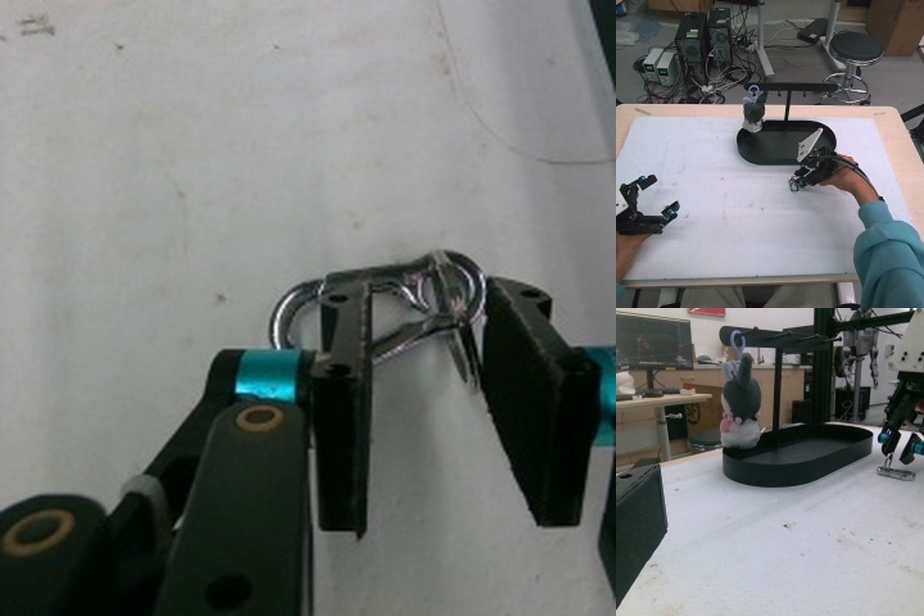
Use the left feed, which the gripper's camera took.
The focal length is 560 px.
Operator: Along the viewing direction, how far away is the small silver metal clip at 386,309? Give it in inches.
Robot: Approx. 5.0 inches
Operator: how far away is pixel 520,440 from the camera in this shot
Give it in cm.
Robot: Approx. 8.2 centimetres
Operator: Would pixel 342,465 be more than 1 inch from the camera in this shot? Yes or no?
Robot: Yes
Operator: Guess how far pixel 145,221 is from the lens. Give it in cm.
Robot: Approx. 13.5 centimetres
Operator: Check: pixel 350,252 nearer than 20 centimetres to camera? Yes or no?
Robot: Yes
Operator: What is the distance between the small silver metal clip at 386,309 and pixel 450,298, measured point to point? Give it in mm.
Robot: Approx. 21 millimetres
